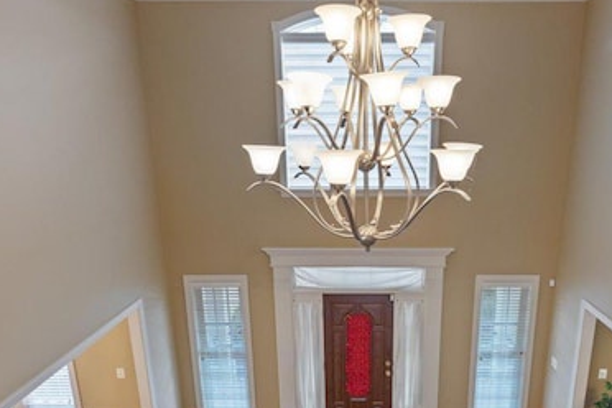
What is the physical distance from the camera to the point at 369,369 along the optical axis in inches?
226

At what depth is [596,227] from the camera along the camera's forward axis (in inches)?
169

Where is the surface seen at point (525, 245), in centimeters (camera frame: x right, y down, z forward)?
(239, 46, 522)

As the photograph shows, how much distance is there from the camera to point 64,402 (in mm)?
5866

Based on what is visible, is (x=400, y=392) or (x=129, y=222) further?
(x=400, y=392)

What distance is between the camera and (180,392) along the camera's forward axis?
590 cm

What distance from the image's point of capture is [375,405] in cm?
579

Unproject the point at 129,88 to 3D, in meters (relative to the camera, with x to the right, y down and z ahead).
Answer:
(-1.59, -1.04, 4.96)

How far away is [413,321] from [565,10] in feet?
11.4

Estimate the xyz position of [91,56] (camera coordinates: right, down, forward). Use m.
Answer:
(-1.66, -1.13, 4.32)

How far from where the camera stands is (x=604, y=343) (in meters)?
4.89

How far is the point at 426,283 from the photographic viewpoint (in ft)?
17.7

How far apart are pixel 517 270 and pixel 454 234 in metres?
0.83

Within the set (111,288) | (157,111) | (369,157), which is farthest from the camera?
(157,111)

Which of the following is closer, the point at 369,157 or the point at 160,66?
the point at 369,157

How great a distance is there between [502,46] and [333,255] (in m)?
2.67

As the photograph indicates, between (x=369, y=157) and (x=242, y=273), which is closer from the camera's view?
(x=369, y=157)

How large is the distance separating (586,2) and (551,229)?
2.20 m

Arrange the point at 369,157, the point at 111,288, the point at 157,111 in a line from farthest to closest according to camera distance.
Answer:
the point at 157,111 → the point at 111,288 → the point at 369,157

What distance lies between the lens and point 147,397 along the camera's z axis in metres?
5.15

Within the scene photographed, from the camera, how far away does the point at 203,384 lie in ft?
19.5

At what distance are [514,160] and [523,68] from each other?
886mm

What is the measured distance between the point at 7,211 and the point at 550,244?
4853 mm
